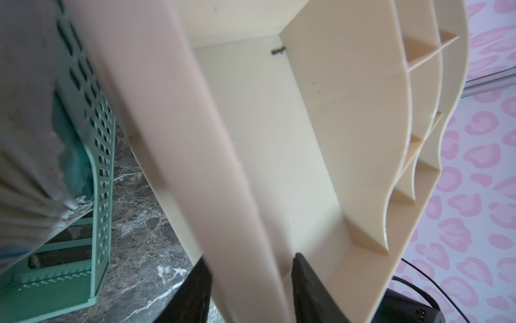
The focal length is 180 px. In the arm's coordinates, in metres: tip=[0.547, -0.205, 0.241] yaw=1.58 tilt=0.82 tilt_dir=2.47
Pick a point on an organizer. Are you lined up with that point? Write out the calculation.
Organizer: at (42, 293)
Going straight down, the gripper lands at: (171, 213)
Gap right in the image ≈ -0.122 m
Gap up in the image ≈ -0.056 m
Image right, in the arm's axes = (cos(yaw), sin(yaw)) = (cos(1.58), sin(1.58)) = (-0.009, 1.000)
Image up, in the arm's axes = (-sin(yaw), cos(yaw)) = (-1.000, -0.009)
Move = gap right · image right + gap up · image up = -0.122 · (-0.009, 1.000) + (-0.056) · (-1.000, -0.009) = (0.057, -0.121) m
New position = tip + move = (0.547, -0.205) + (0.057, -0.121) = (0.604, -0.326) m
Length of the move = √(0.057² + (-0.121)²) = 0.134 m
Lined up (within 0.02 m)? 0.134 ≥ 0.02, so no
